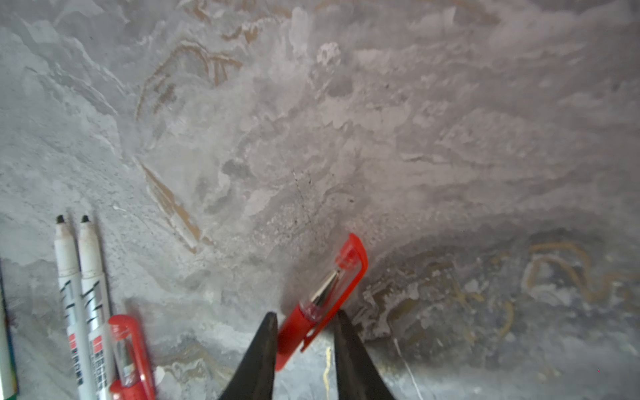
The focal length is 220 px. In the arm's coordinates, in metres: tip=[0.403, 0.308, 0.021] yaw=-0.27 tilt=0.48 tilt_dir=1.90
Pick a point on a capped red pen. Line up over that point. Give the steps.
Capped red pen: at (311, 319)
Spot straight below the gripper: (308, 324)
Gap right in the picture ≈ 0.001 m
Gap up in the picture ≈ 0.003 m
Picture right, in the arm's axes = (cos(yaw), sin(yaw)) = (cos(-0.27), sin(-0.27)) = (0.964, -0.267)
Picture up, in the arm's axes = (-sin(yaw), cos(yaw)) = (0.267, 0.964)
Move = gap right × picture right + gap up × picture up = 0.001 × (0.964, -0.267) + 0.003 × (0.267, 0.964) = (0.002, 0.003) m
Goal = tip + move = (0.403, 0.308) + (0.002, 0.003) = (0.405, 0.311) m
Distance to move = √(0.002² + 0.003²) = 0.004 m
Already lined up (within 0.02 m)? 0.004 < 0.02, so yes
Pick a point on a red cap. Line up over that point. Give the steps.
Red cap: at (349, 263)
Spot straight below the gripper: (308, 324)
Gap right in the picture ≈ 0.017 m
Gap up in the picture ≈ 0.026 m
Picture right, in the arm's axes = (cos(yaw), sin(yaw)) = (cos(-0.27), sin(-0.27)) = (0.964, -0.267)
Picture up, in the arm's axes = (-sin(yaw), cos(yaw)) = (0.267, 0.964)
Move = gap right × picture right + gap up × picture up = 0.017 × (0.964, -0.267) + 0.026 × (0.267, 0.964) = (0.023, 0.021) m
Goal = tip + move = (0.403, 0.308) + (0.023, 0.021) = (0.426, 0.329) m
Distance to move = √(0.023² + 0.021²) = 0.031 m
Already lined up (within 0.02 m)? 0.031 ≥ 0.02, so no
